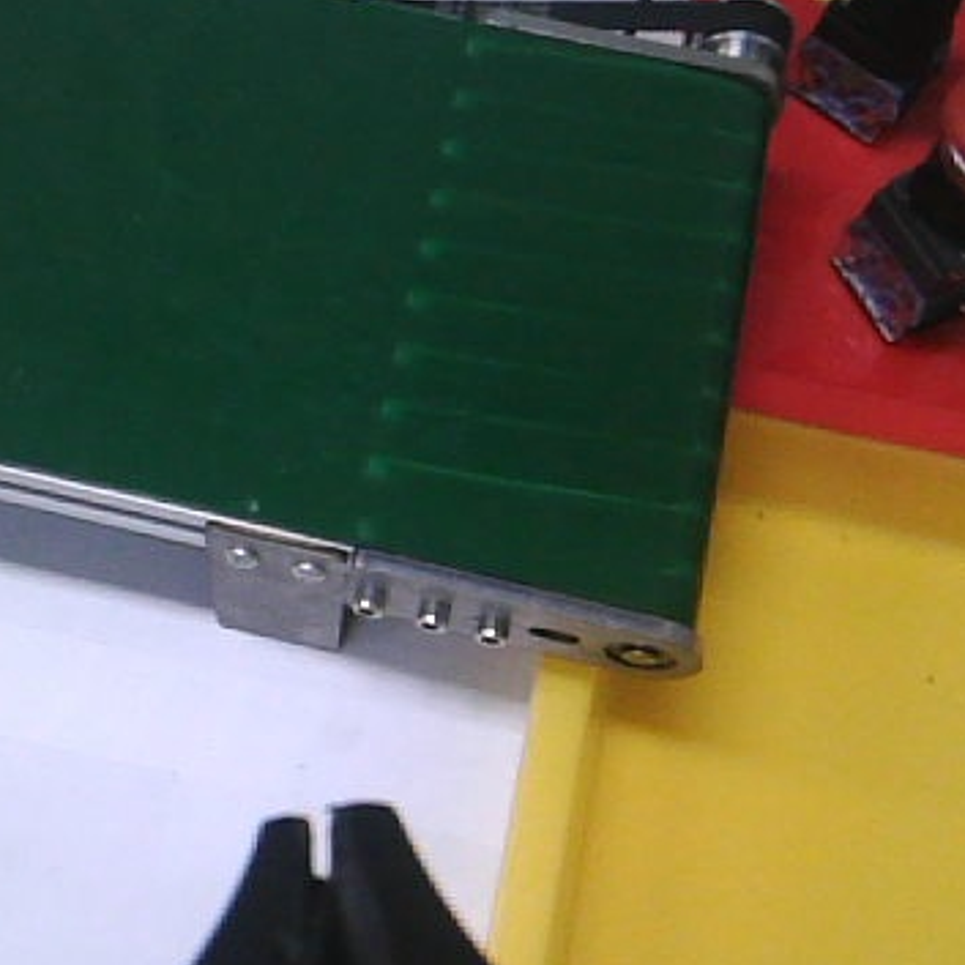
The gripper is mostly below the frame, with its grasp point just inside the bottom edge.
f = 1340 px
Must the end effector translate rightward to align with the metal bracket located at (x=280, y=583)?
No
What is the projected distance from the fingertips to the yellow tray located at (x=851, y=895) along the approach direction? No need to be exact. Tell me briefly.
190 millimetres from the fingertips.
quick check: the yellow tray left or right of the tool tip
Tell me briefly.
right
